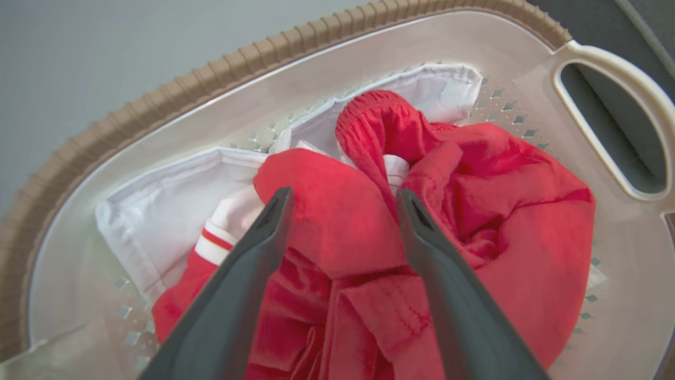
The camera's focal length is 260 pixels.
Query: Say the depth of the spot at x=306, y=167. Reply in plain English.
Result: 0.12 m or so.
Query: Which is at less depth: the spot at x=350, y=205 or the spot at x=240, y=149? Reply in plain English.
Result: Going with the spot at x=350, y=205.
Query: How far is the spot at x=246, y=316 from me, looking through this camera? Reply in plain English.
Result: The depth is 0.07 m.
Query: camera to the spot at x=551, y=348 distance pls
Reply in plain English.
Result: Looks like 0.13 m.
Query: Find the distance between the spot at x=375, y=367 and the camera. Reply in plain English.
Result: Approximately 0.10 m.
Query: What's the z-distance of the spot at x=204, y=105 from the camera? Reply in plain English.
Result: Maybe 0.11 m.
Query: Tell me the distance between the spot at x=204, y=105 and the spot at x=246, y=316. Reply in plain English.
Result: About 0.08 m, straight-line.
